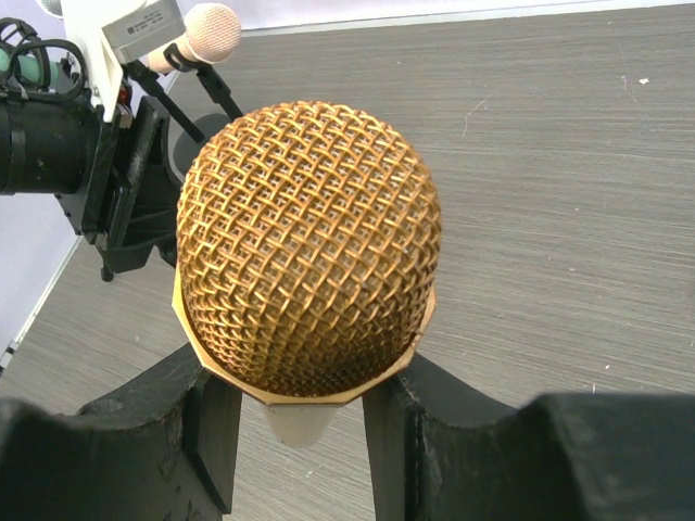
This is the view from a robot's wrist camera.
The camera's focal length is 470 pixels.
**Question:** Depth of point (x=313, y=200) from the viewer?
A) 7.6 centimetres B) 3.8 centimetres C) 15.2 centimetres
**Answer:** A

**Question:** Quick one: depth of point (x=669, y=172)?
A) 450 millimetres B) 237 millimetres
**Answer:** A

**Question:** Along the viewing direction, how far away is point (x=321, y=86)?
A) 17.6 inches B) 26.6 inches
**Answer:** B

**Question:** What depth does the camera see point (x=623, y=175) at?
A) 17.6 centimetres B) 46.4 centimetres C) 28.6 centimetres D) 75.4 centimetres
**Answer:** B

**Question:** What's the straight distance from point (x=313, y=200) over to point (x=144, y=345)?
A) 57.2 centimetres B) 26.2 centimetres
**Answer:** A

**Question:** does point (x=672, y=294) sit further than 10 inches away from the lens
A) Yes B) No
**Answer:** A

